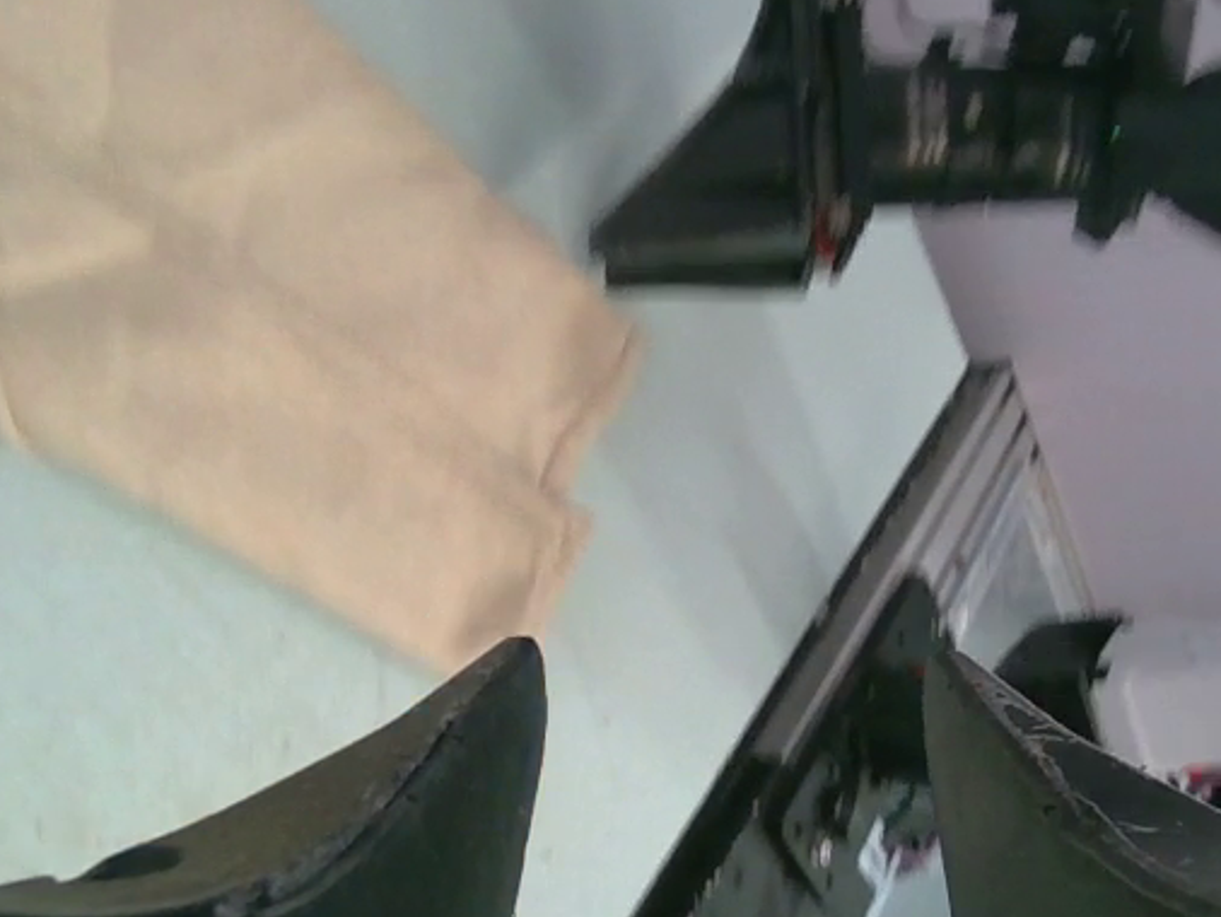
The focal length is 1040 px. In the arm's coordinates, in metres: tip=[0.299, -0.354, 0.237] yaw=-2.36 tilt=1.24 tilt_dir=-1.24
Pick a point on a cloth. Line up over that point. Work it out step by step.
Cloth: pixel (95, 196)
Where the gripper would land: (117, 681)
Gap right in the image ~ -0.017 m
Gap up in the image ~ 0.136 m
Image right, in the arm's axes = (cos(yaw), sin(yaw)) = (cos(-2.36), sin(-2.36)) = (-0.710, -0.704)
Image up, in the arm's axes = (-sin(yaw), cos(yaw)) = (0.704, -0.710)
Move = gap right * image right + gap up * image up = -0.017 * (-0.710, -0.704) + 0.136 * (0.704, -0.710) = (0.108, -0.085) m
Target = tip + move = (0.299, -0.354) + (0.108, -0.085) = (0.407, -0.439) m
Distance to move = sqrt(0.108**2 + (-0.085)**2) = 0.137 m
Lined up before moving (within 0.02 m)? 0.137 >= 0.02, so no
